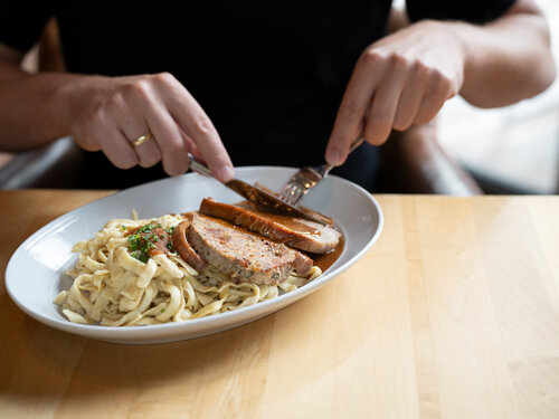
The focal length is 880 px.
Prompt: From this vantage point, how far off is the dinner knife located at (259, 196)?
Response: 78 centimetres

Prompt: I want to know how far the dinner fork located at (309, 179) is from the camera.
Response: 81 centimetres

Prompt: How far does the spot at (138, 30) lie from the point of view of this shot?
Response: 94 centimetres

Prompt: From this vantage point, how far off is the spot at (394, 257)?
Response: 75 centimetres

